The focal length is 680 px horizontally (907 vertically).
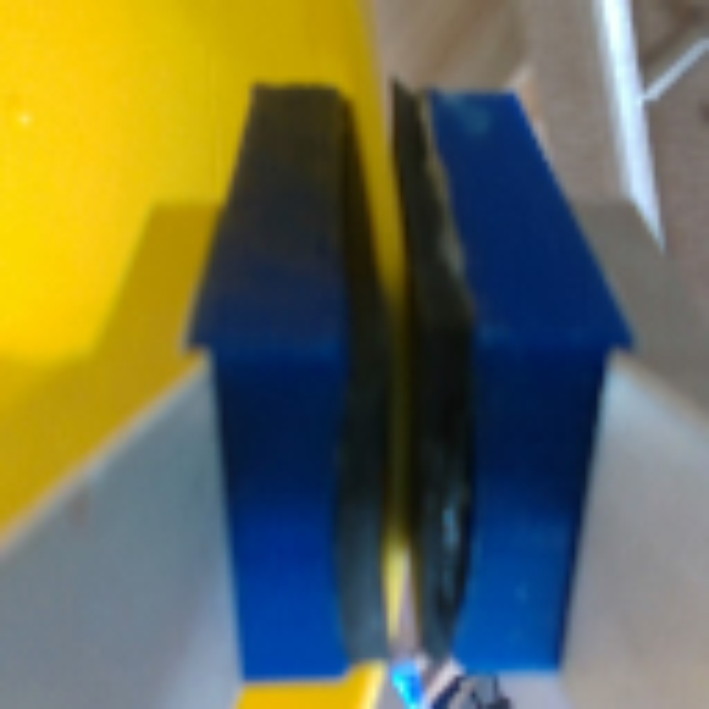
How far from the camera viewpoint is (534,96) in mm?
610

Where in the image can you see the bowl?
(113,196)

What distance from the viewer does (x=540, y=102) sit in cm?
61.4

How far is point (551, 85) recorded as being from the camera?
599mm

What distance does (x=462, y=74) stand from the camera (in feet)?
1.849
